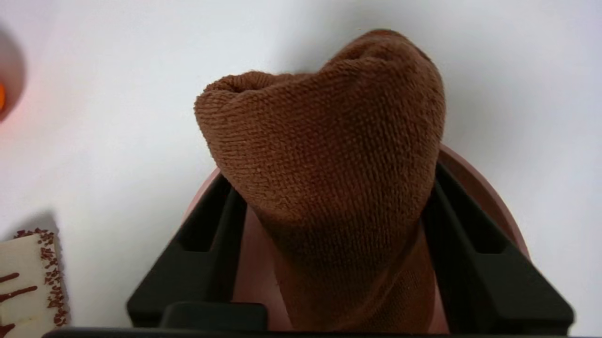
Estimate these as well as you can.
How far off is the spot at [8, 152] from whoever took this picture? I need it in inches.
9.4
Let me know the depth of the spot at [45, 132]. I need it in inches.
9.3
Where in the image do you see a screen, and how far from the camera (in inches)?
No screen in view.
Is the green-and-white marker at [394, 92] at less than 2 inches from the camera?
No green-and-white marker visible.
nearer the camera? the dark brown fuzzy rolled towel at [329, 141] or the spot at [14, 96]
dark brown fuzzy rolled towel at [329, 141]
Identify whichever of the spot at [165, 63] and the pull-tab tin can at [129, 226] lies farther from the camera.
Not found.
